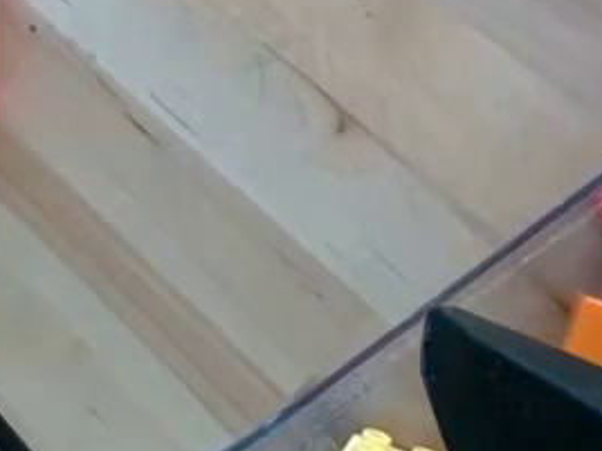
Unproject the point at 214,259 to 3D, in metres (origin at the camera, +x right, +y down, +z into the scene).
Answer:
(-0.032, 0.012, 0.272)

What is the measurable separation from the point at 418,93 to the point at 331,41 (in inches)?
1.38

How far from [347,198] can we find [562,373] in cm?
17.4

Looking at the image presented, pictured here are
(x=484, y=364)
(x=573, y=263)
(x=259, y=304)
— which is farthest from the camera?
(x=259, y=304)

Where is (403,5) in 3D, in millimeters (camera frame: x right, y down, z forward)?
(33, -73, 257)

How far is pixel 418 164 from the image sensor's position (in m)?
0.26

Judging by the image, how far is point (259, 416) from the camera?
268 millimetres

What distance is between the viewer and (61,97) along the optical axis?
28.7cm

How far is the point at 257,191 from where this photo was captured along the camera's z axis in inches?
10.56

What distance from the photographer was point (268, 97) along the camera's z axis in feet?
0.88

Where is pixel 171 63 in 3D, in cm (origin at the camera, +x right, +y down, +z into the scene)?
(-4.9, -6.2, 27.6)

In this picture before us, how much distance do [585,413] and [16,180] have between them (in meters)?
0.26

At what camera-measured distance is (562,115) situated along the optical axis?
0.808 ft

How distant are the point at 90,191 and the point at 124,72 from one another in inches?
1.92

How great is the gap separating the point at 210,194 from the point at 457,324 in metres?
0.18

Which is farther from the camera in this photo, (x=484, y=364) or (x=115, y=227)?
(x=115, y=227)

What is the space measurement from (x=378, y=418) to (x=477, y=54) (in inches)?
4.87

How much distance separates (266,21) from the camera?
0.877 ft

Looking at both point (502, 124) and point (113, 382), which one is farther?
point (113, 382)

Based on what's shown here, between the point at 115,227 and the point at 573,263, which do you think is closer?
the point at 573,263

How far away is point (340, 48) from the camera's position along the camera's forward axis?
0.26m

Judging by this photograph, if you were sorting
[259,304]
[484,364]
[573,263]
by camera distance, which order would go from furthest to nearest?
1. [259,304]
2. [573,263]
3. [484,364]

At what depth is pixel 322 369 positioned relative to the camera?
0.26 m
